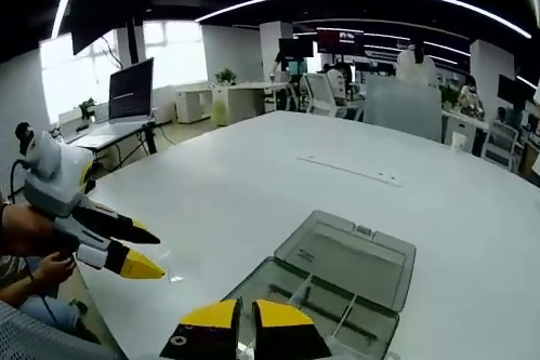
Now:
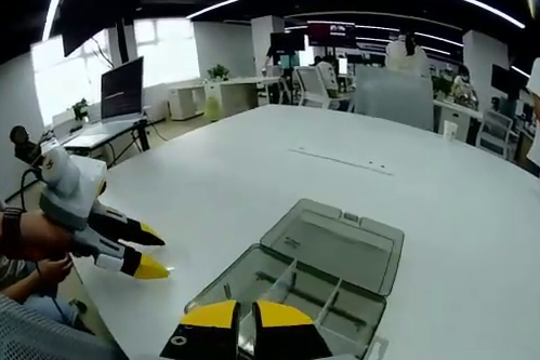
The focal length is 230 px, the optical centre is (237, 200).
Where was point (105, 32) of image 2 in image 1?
[114, 33]
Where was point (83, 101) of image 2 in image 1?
[91, 100]
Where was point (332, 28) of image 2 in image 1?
[342, 35]
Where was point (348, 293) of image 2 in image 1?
[361, 308]
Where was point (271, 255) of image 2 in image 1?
[284, 268]
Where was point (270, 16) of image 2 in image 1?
[278, 22]
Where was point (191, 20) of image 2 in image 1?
[199, 23]
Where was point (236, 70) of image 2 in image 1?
[244, 75]
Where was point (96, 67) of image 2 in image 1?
[105, 67]
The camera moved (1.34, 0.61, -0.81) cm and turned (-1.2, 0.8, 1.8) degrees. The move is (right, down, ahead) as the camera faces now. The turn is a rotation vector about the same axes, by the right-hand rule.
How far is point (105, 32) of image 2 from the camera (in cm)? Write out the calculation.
In image 1: (114, 33)
Lens distortion: too large to triangulate
Depth by eye ≈ 303.6 cm
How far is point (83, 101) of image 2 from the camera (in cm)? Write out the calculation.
In image 1: (91, 100)
Lens distortion: too large to triangulate
Depth by eye ≈ 221.4 cm
